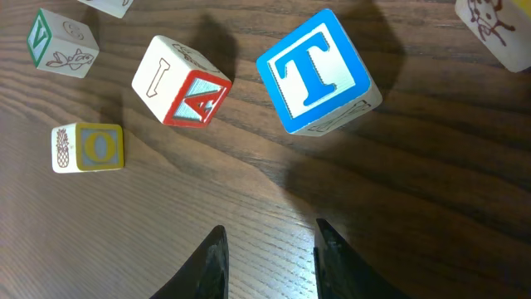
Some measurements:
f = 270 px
Operator: In image terms, which way, left or right, should the gripper shift to go from the pineapple block at (87, 144) over to the cube at (321, 88)?
Robot: right
Operator: If a caption for this image read 'the pineapple block at (87, 144) is on the right, the cube at (321, 88) is on the left', would the caption contain an error?
Robot: yes
